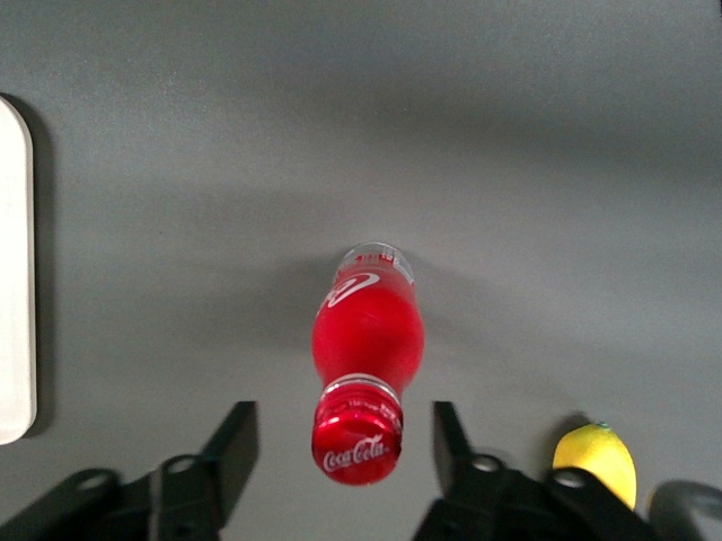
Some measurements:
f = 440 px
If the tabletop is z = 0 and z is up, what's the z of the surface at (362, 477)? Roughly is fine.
183 millimetres.
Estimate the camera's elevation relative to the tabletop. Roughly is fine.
289 millimetres.
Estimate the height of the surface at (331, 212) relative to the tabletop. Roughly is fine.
0 millimetres.
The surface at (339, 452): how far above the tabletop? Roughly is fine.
184 millimetres.
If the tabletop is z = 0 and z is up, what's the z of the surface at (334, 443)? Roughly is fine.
184 millimetres.
